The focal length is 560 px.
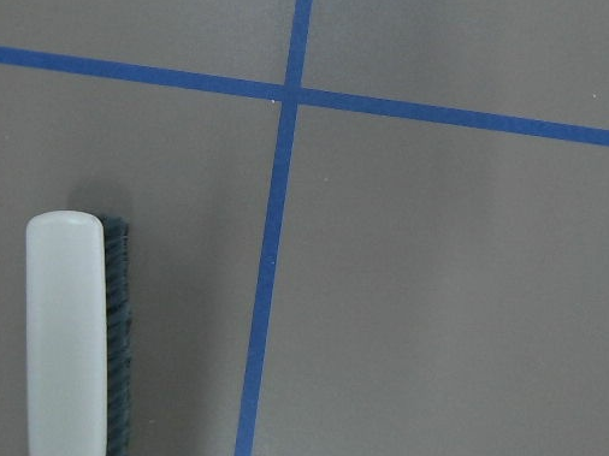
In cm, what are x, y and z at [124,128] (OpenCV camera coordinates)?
(-10.9, -6.0, 34.0)

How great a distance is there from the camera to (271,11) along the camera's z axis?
0.347m

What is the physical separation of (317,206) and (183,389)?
135 mm

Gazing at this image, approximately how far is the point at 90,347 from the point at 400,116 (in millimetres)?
223

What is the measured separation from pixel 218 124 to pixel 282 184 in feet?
0.175

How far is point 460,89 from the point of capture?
347mm

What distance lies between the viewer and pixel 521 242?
341mm

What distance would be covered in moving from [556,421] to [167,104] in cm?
30.6

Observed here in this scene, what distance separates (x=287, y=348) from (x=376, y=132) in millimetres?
142

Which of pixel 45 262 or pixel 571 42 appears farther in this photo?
pixel 571 42

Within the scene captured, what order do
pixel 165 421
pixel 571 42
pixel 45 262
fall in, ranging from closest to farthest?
1. pixel 45 262
2. pixel 165 421
3. pixel 571 42

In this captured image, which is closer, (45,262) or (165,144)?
(45,262)

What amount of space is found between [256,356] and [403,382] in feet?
0.295

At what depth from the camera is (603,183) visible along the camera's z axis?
345 millimetres

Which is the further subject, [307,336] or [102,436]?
[307,336]

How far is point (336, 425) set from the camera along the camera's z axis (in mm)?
330

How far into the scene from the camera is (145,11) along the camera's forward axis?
34.5 cm

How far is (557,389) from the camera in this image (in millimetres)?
335

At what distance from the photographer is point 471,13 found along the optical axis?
1.150 feet

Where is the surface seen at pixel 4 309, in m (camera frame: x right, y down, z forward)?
(-0.178, 0.049, 0.331)

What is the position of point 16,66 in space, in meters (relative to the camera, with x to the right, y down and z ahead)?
(-0.173, -0.097, 0.340)

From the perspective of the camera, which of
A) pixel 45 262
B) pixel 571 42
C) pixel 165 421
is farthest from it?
pixel 571 42

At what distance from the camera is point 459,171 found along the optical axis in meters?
0.343
